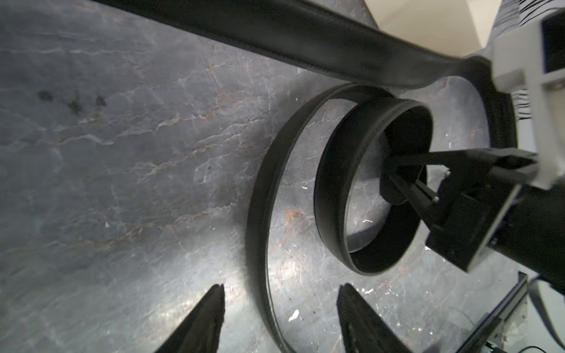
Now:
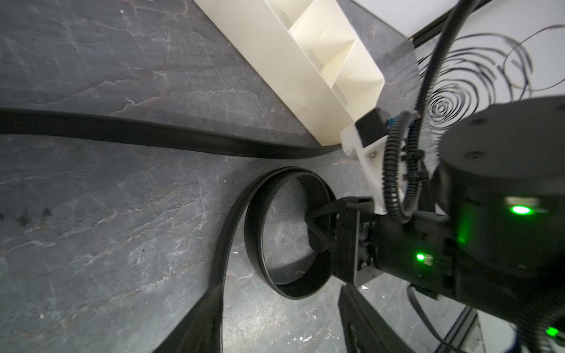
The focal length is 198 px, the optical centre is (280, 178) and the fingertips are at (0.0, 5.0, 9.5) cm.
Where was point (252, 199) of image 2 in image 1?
[335, 131]
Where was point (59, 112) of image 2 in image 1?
out of view
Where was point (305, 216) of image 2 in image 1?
[384, 159]
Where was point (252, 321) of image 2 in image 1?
[318, 264]
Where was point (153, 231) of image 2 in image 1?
[219, 147]
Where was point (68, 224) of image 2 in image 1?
[126, 120]
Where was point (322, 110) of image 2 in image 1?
[430, 16]
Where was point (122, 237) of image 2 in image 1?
[186, 148]
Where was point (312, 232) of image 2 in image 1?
[390, 181]
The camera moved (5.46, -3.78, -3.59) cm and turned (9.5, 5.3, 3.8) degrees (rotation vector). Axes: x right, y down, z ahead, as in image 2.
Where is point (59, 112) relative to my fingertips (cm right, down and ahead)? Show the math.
Same point in image 1: out of view, so can't triangulate
Estimated depth: about 13.6 cm
Right of the camera: about -15.3 cm
Down from the camera: about -4.2 cm
From the fingertips = (right, down, depth) - fingertips = (-15.3, -4.2, 13.6) - (0.0, 5.0, 9.5) = (-15.3, -9.2, 4.1) cm
Between the fingers? no
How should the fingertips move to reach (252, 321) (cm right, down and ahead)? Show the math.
Same point in image 1: (318, 264)
Lens distortion: small
Corrected for the turn = (318, 264) rotated by (-9.5, -5.3, -3.8) degrees = (309, 302)
Disparity in x = 309 - 252 = 57 px
Pixels from centre = 309 - 280 = 29 px
Depth = (focal length * move right - pixels from centre * move ahead) / disparity = (198 * 5.46 - 29 * (-3.59)) / 57 = (1081.08 - (-104.11)) / 57 = 1185.19 / 57 = 20.8 cm
Right of the camera: about -3.0 cm
Down from the camera: about 14.2 cm
From the fingertips = (right, down, depth) - fingertips = (-3.0, 14.2, 20.8) - (0.0, 5.0, 9.5) = (-3.0, 9.2, 11.3) cm
Between the fingers? no
